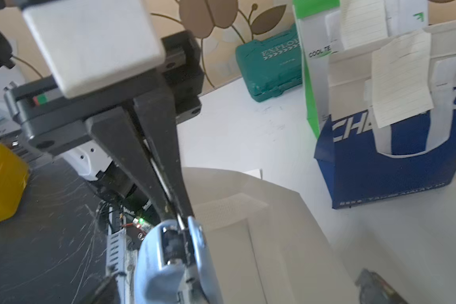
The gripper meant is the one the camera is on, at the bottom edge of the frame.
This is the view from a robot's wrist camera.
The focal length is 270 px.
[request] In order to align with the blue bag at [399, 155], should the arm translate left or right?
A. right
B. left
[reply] A
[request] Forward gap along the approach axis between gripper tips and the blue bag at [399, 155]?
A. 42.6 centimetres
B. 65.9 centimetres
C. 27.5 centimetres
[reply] C
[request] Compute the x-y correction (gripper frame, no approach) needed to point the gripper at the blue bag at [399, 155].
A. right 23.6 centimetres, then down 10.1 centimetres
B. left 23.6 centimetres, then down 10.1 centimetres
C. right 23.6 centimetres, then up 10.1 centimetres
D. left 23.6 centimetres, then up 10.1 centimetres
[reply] A
